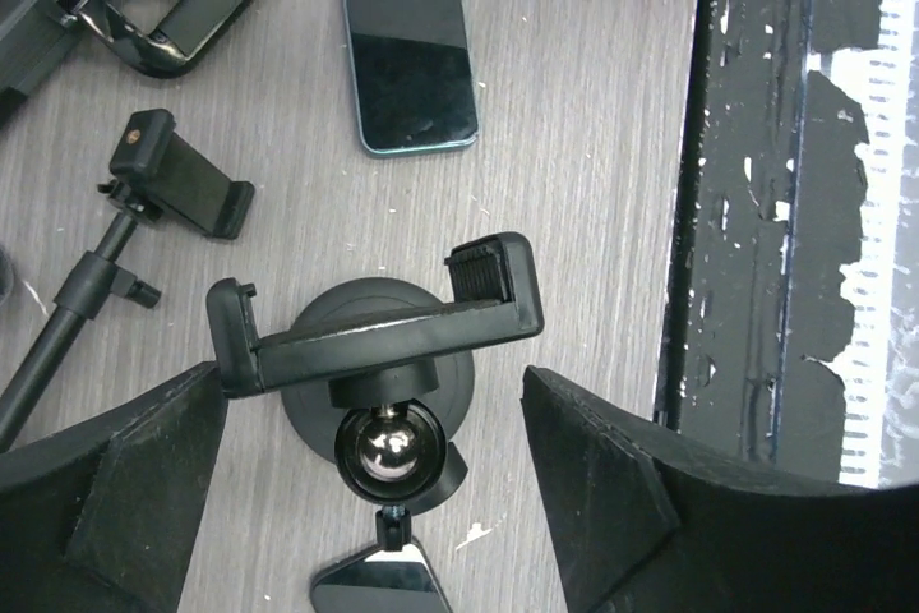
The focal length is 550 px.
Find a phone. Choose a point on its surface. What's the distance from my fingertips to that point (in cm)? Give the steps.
Where the fingertips would meet: pixel (371, 376), depth ≈ 14.9 cm
Phone: pixel (407, 32), depth ≈ 32.8 cm
Ahead = object depth - fingertip depth = 32.8 - 14.9 = 17.9 cm
Right of the fingertips ≈ 1.8 cm
Down from the fingertips ≈ -18.2 cm
Total distance = √(ahead² + right² + down²) = √(17.9² + 1.8² + (-18.2)²) = 25.6 cm
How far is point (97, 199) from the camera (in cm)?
32.5
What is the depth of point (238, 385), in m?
0.112
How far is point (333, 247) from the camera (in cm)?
33.0
